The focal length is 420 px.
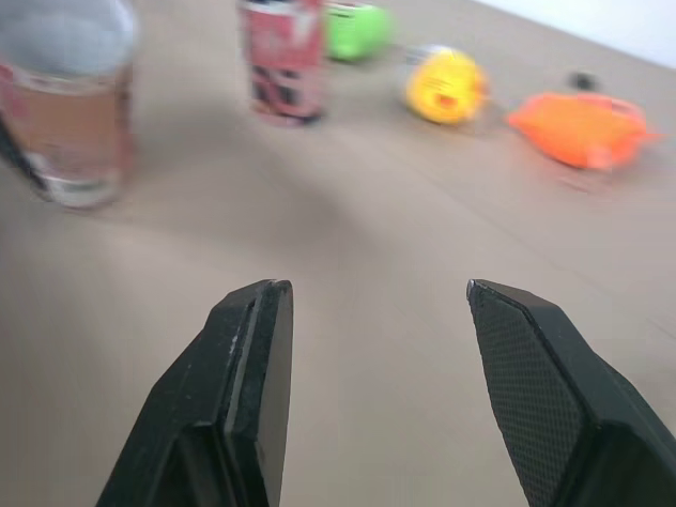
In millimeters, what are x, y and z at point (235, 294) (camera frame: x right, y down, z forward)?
(-20, 8, 80)

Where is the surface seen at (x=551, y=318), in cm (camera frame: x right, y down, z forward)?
(3.7, 1.1, 7.2)

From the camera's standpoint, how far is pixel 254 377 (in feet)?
0.21

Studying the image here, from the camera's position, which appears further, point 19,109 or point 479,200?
point 479,200

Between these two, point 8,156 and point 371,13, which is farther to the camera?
point 371,13

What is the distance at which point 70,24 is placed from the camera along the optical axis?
0.702ft

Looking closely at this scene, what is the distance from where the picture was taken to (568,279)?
0.25 meters

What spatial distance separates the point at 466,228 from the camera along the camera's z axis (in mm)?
282

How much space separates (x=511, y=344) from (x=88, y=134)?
0.24 metres

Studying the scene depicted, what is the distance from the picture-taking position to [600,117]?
316 mm

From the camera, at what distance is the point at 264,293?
0.261 ft

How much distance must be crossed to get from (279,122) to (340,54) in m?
0.13

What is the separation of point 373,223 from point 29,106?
0.20m

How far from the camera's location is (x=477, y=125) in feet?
1.22

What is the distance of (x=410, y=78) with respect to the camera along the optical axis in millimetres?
376

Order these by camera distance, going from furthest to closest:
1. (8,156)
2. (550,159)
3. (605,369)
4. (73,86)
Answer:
(550,159), (8,156), (73,86), (605,369)

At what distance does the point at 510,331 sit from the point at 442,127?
0.32 meters

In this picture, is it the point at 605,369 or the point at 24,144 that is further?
the point at 24,144

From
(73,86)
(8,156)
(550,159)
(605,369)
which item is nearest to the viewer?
(605,369)

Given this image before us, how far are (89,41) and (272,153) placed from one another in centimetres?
14.7

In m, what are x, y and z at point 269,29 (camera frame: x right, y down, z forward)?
(-0.051, -0.167, 0.310)

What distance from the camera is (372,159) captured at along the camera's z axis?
13.19 inches
